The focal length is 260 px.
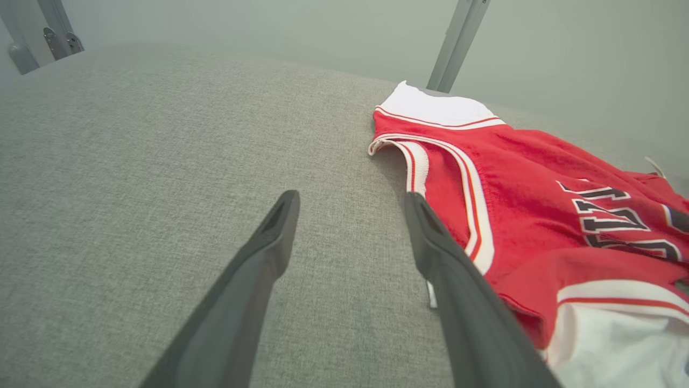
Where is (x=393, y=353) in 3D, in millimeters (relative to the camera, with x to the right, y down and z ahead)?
(26, 90, 137)

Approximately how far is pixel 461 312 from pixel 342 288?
0.10 metres

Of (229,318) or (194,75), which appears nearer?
(229,318)

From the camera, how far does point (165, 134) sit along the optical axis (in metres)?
0.22

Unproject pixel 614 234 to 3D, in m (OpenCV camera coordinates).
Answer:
(0.194, 0.036, 0.179)

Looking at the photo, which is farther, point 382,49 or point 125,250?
point 382,49

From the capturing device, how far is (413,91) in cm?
36.0

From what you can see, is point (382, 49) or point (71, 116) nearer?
point (71, 116)

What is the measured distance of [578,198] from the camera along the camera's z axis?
0.20 meters

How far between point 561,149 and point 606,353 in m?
0.19

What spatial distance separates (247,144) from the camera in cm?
22.5

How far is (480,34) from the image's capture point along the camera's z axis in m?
0.63

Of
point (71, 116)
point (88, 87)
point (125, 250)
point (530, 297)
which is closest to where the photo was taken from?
point (530, 297)

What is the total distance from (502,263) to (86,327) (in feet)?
0.79

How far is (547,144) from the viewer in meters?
0.26

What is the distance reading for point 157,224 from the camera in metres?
0.16

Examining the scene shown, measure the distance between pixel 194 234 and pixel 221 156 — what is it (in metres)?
0.07

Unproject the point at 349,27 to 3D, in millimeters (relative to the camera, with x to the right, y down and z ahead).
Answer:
(15, -383, 634)

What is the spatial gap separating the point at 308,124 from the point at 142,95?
0.17 m

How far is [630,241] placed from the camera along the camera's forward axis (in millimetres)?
175

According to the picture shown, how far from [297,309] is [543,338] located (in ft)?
0.40

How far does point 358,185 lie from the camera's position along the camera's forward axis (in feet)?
0.69

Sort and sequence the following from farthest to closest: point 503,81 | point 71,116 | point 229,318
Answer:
1. point 503,81
2. point 71,116
3. point 229,318
